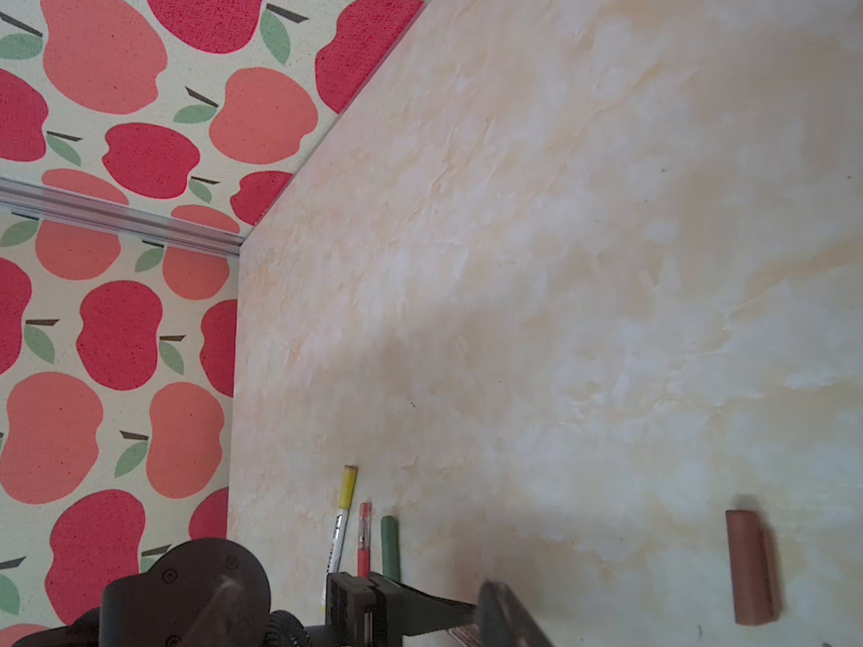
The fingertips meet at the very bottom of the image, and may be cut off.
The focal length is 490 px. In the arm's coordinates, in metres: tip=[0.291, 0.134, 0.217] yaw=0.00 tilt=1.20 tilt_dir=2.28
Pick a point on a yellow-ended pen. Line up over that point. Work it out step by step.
Yellow-ended pen: pixel (350, 469)
Where the gripper would land: (790, 550)
Gap right in the image ≈ -0.337 m
Gap up in the image ≈ 0.048 m
Image right, in the arm's axes = (cos(yaw), sin(yaw)) = (cos(0.00), sin(0.00)) = (1.000, 0.000)
Image up, in the arm's axes = (-sin(yaw), cos(yaw)) = (0.000, 1.000)
Move = gap right * image right + gap up * image up = -0.337 * (1.000, 0.000) + 0.048 * (0.000, 1.000) = (-0.337, 0.048) m
Target = tip + move = (0.291, 0.134) + (-0.337, 0.048) = (-0.046, 0.182) m
Length of the move = sqrt((-0.337)^2 + 0.048^2) = 0.340 m
Lined up to begin with (within 0.02 m)? 0.340 >= 0.02, so no
